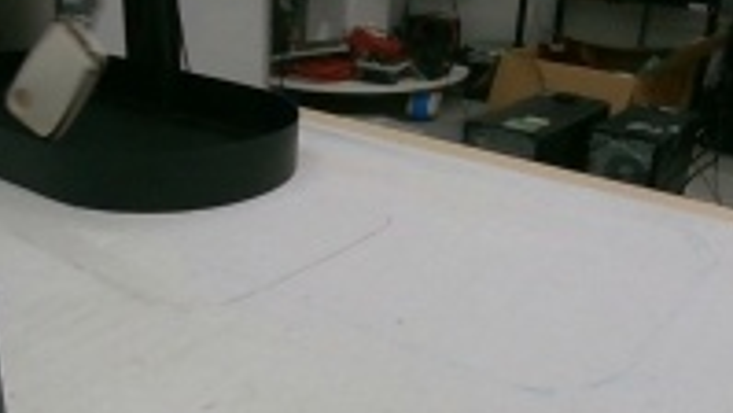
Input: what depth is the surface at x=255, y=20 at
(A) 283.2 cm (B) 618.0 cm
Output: (A) 283.2 cm
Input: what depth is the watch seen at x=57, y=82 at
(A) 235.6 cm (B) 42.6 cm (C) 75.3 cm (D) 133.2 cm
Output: (B) 42.6 cm
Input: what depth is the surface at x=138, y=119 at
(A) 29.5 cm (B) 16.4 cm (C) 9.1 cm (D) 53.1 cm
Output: (D) 53.1 cm
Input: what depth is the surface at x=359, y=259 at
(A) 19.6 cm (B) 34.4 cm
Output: (B) 34.4 cm
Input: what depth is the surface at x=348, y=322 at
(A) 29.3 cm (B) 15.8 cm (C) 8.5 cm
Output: (A) 29.3 cm
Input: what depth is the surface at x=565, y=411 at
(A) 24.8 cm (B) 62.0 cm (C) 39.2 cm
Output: (A) 24.8 cm
